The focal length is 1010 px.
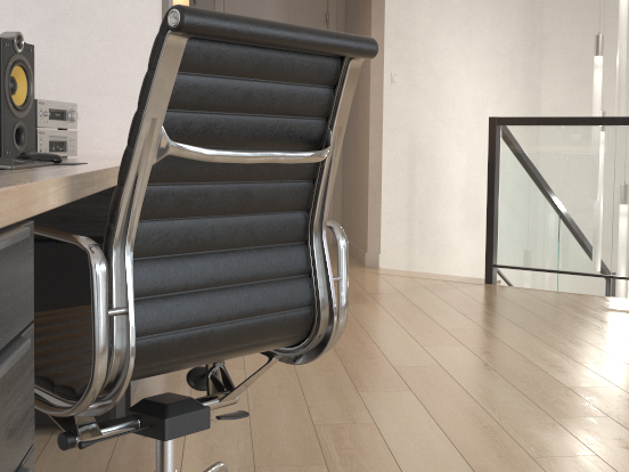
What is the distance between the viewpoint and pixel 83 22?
11.7 feet

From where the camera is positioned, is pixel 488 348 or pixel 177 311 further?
pixel 488 348

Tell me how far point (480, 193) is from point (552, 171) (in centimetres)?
200

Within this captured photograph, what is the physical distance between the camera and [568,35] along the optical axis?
8372mm

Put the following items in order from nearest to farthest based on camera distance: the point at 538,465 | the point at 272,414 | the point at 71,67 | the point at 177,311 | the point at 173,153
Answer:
the point at 173,153 → the point at 177,311 → the point at 538,465 → the point at 272,414 → the point at 71,67

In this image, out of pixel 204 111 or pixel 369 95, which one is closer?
pixel 204 111

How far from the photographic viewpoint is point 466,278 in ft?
20.5

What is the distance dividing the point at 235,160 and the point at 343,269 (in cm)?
41

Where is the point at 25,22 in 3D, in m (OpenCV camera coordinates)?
(-0.99, -0.74, 3.56)

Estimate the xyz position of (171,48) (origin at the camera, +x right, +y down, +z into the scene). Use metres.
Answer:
(-0.20, -0.26, 1.44)

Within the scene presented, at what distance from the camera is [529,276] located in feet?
21.1

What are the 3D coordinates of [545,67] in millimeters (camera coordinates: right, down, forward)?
(1943, -1417, 8372)

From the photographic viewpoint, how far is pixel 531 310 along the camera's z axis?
16.5 feet

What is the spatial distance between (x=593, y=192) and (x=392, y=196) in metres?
1.63

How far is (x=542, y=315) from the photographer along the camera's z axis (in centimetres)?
489

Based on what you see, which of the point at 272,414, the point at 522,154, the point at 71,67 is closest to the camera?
the point at 272,414

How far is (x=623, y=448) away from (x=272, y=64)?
164 cm

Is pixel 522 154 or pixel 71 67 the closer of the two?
pixel 71 67

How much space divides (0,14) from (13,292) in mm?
2638

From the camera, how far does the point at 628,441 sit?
276 centimetres

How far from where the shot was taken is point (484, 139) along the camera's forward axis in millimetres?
7728

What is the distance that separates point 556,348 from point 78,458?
7.04ft

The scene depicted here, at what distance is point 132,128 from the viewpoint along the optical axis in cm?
146
